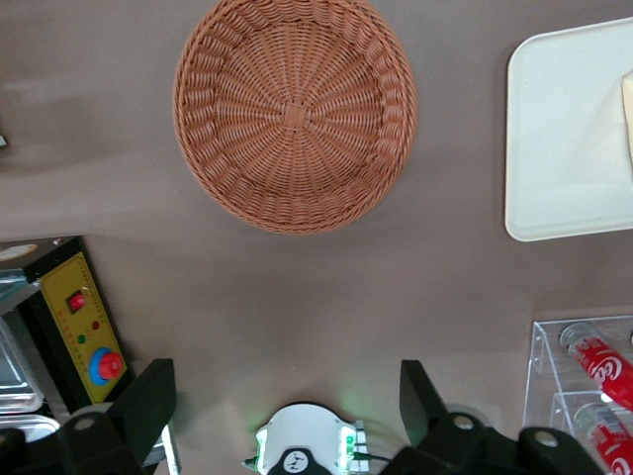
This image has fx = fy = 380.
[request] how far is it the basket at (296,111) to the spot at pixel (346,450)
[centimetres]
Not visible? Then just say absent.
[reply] 57.3
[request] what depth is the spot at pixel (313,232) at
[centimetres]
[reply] 51.4
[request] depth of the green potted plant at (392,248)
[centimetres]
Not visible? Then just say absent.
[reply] absent
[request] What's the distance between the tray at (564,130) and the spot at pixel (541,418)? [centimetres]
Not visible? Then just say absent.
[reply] 50.1
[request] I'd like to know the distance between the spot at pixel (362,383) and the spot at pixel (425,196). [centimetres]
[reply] 35.1
